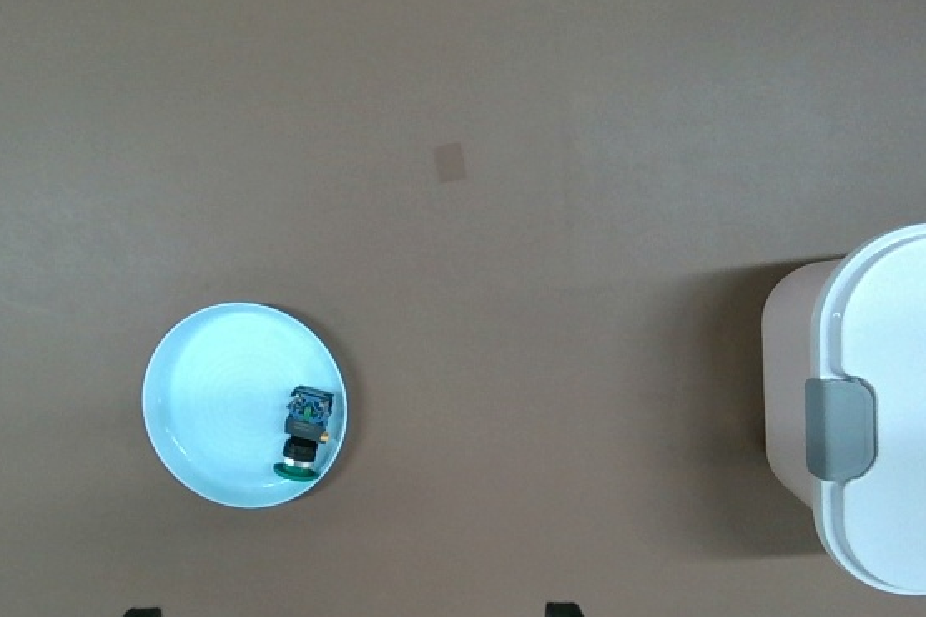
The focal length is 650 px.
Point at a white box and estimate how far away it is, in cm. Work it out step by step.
Position in the image: (866, 416)
Edge pixels: (844, 260), (844, 566)
Size in pixels = 566 - 260 = 306 px
Actual size: about 20.0 cm
Depth = focal length * actual size / size in pixels = 650 * 20.0 / 306 = 42.5 cm
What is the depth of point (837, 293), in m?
0.392
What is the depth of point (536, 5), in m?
0.513
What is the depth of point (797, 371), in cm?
44.9
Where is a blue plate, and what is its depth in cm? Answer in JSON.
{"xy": [210, 404], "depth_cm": 58.4}
